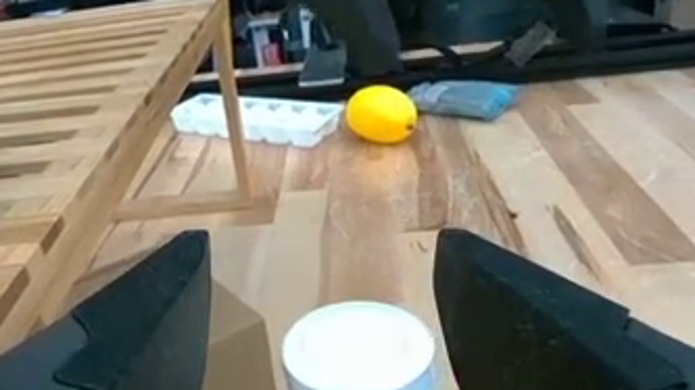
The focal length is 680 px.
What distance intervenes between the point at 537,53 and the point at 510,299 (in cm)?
72.9

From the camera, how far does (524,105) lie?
69.3cm

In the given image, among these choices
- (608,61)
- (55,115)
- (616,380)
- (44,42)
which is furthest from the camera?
(608,61)

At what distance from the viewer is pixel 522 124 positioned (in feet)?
2.122

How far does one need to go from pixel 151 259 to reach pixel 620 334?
0.187ft

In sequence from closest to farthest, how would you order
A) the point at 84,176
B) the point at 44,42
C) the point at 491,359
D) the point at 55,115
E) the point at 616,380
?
the point at 616,380
the point at 491,359
the point at 84,176
the point at 55,115
the point at 44,42

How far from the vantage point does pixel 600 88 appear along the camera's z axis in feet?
2.349

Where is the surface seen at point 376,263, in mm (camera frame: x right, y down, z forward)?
(17, 44, 451)

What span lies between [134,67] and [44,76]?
0.047 metres

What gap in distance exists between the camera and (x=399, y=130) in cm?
62.6

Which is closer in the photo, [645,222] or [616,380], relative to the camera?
[616,380]

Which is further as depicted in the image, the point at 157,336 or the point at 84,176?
the point at 84,176

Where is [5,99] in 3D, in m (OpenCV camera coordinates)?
(-0.147, -0.041, 0.271)

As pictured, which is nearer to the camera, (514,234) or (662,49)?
(514,234)

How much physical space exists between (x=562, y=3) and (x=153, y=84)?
0.151 metres

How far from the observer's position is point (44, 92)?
0.888 feet

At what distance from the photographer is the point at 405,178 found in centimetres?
56.3

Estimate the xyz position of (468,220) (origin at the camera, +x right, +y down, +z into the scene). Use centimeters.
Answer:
(8.3, 1.7, 49.5)

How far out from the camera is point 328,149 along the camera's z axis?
2.081ft

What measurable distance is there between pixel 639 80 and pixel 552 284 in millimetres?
712

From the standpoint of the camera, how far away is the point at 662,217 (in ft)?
1.566

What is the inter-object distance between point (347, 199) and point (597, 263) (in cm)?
18.5

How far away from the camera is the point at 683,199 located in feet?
1.635
